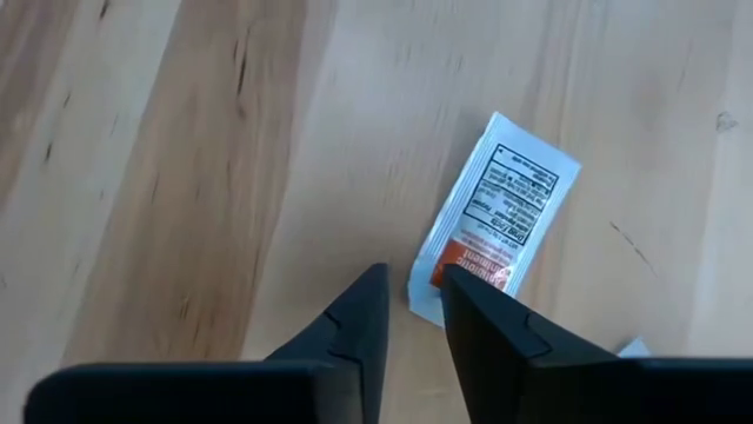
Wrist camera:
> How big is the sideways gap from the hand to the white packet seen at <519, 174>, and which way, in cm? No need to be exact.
right: 3 centimetres
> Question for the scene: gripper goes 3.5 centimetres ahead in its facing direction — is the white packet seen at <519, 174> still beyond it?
no
